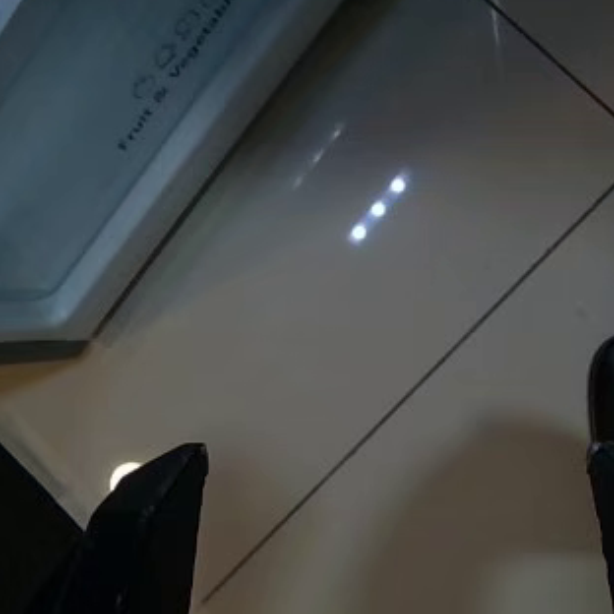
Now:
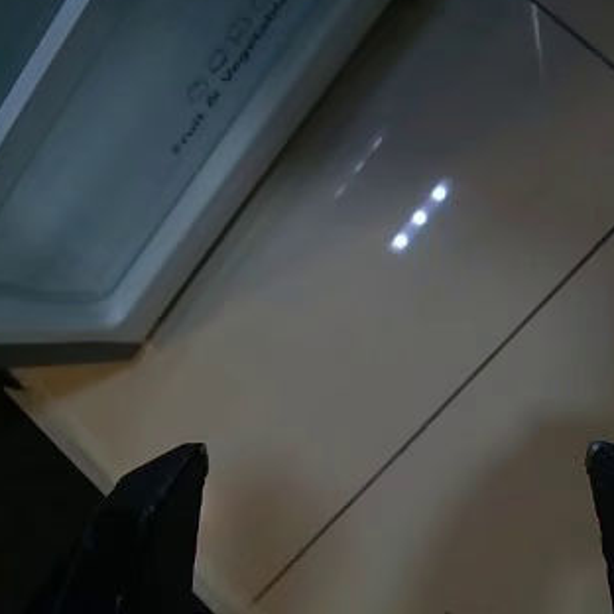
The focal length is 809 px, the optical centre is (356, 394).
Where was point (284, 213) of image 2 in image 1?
[235, 210]
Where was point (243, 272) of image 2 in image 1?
[193, 269]
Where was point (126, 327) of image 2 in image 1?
[72, 325]
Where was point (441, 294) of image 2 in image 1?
[394, 295]
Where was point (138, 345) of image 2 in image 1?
[85, 342]
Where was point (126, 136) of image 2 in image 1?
[70, 133]
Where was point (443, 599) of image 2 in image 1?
[392, 600]
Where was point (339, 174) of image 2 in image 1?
[292, 172]
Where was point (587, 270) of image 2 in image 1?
[538, 275]
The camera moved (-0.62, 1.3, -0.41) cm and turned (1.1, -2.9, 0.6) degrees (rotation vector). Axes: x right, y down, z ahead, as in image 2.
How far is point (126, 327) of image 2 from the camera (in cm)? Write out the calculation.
In image 1: (72, 325)
Lens distortion: small
Without the rotation = (72, 325) rotated by (-1.1, 2.9, -0.6) degrees = (117, 344)
Shift in y = 344 − 327 = 17 px
Pixels from centre = 344 − 394 = -50 px
Depth = (focal length × move down − pixels from centre × move ahead) / shift = (809 × 1.3 − (-50) × (-0.41)) / 17 = (1051.7 − 20.5) / 17 = 1031.2 / 17 = 60.7 cm
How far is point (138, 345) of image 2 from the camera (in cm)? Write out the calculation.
In image 1: (85, 342)
Lens distortion: small
Without the rotation = (85, 342) rotated by (-1.1, 2.9, -0.6) degrees = (130, 361)
Shift in y = 361 − 345 = 16 px
Pixels from centre = 361 − 394 = -33 px
Depth = (focal length × move down − pixels from centre × move ahead) / shift = (809 × 1.3 − (-33) × (-0.41)) / 16 = (1051.7 − 13.53) / 16 = 1038.17 / 16 = 64.9 cm
